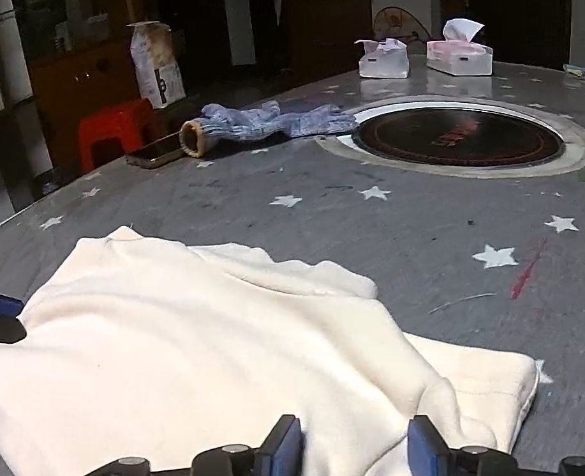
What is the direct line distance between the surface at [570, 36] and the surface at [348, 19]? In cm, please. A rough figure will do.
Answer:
217 centimeters
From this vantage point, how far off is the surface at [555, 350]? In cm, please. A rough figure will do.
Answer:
19 centimeters
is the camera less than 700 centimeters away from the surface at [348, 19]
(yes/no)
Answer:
Yes
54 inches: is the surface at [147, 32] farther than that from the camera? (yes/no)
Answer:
Yes
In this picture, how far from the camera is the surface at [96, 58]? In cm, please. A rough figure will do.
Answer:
208 centimeters
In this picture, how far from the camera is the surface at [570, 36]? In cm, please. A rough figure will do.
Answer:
377 centimeters
